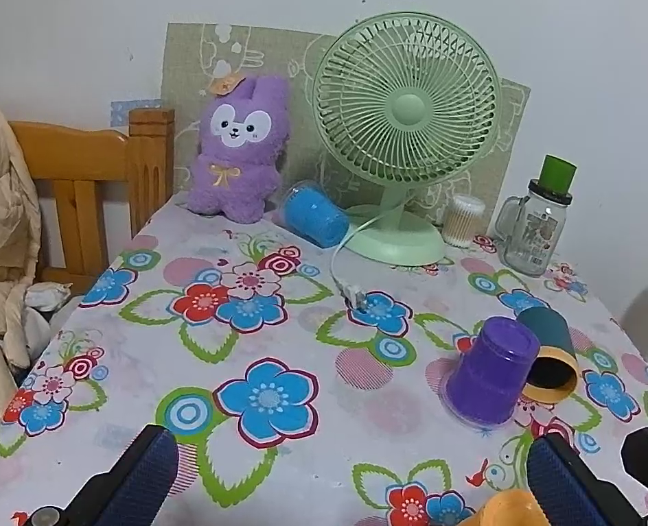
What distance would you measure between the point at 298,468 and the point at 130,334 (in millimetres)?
208

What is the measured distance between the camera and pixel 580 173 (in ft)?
2.219

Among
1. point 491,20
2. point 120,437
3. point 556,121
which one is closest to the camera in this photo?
point 120,437

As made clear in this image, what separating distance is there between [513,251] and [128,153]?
2.089 feet

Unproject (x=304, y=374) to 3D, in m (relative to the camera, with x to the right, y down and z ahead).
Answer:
(-0.018, 0.097, 0.358)

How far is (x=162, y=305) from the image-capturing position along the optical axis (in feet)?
1.359

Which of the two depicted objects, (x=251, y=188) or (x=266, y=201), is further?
(x=266, y=201)

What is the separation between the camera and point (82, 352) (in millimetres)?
332

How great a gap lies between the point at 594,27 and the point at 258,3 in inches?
22.39

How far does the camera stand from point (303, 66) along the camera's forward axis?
2.007 feet

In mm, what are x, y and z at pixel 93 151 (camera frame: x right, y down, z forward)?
(-389, -197, 620)

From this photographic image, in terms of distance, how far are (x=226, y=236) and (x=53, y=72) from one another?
475 mm

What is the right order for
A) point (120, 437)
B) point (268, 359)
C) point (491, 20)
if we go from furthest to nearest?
1. point (491, 20)
2. point (268, 359)
3. point (120, 437)

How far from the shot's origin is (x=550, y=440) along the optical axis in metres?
0.093

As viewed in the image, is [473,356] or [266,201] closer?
[473,356]

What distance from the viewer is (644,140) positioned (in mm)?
634

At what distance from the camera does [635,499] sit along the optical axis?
253mm

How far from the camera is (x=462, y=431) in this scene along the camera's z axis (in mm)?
320

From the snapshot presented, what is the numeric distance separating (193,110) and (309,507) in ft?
1.992

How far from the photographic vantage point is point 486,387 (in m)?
0.310

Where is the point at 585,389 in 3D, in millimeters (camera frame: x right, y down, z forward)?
(287, 133, 384)

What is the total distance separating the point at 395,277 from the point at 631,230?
0.594 metres

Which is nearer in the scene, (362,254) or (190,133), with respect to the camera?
(362,254)
